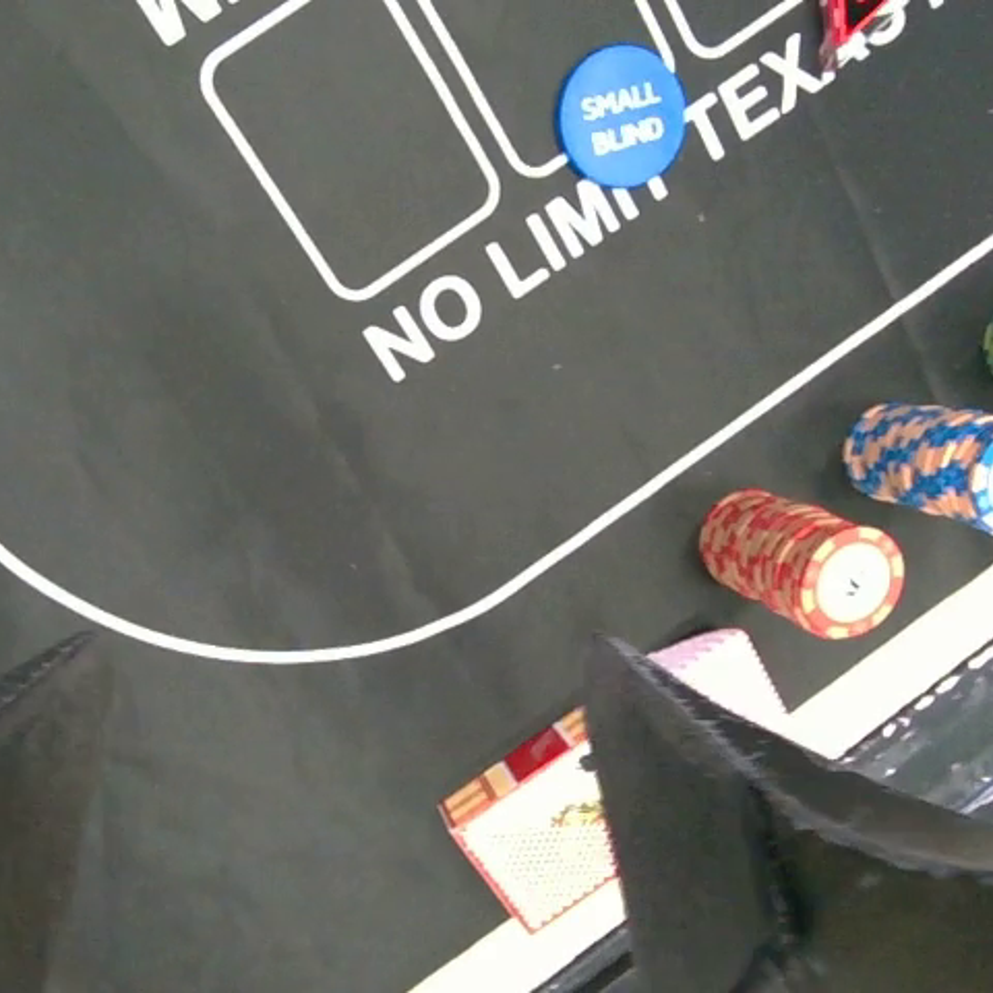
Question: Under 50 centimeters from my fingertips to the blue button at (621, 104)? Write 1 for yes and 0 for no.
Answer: 1

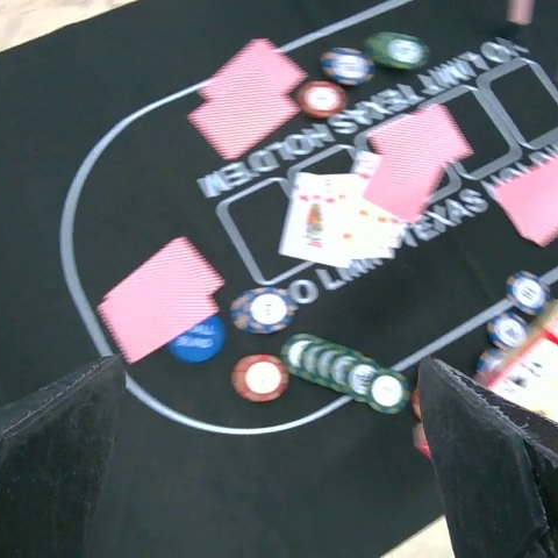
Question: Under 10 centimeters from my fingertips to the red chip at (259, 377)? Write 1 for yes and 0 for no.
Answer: 0

